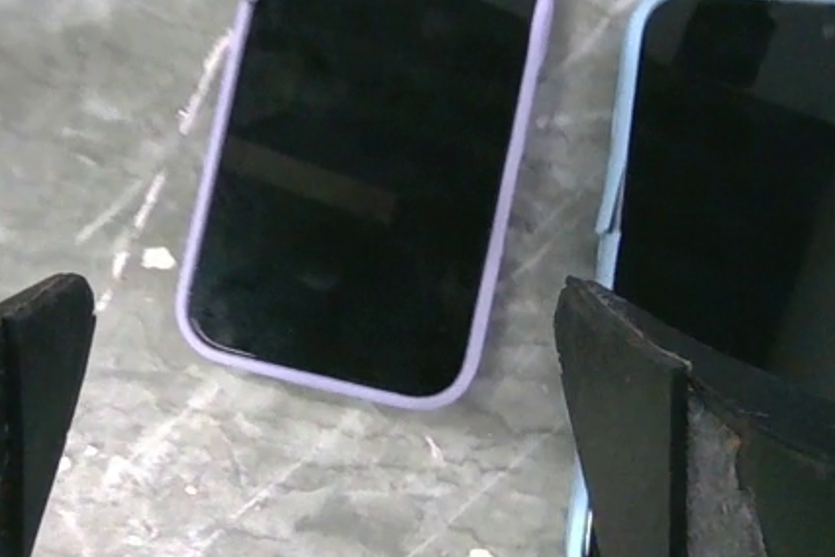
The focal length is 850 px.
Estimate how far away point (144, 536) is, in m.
0.221
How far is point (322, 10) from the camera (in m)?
0.211
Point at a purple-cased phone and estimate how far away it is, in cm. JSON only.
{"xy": [385, 81], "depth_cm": 20.8}
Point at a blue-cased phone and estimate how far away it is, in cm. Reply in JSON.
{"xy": [781, 240], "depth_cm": 19.3}
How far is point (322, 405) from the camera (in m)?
0.217
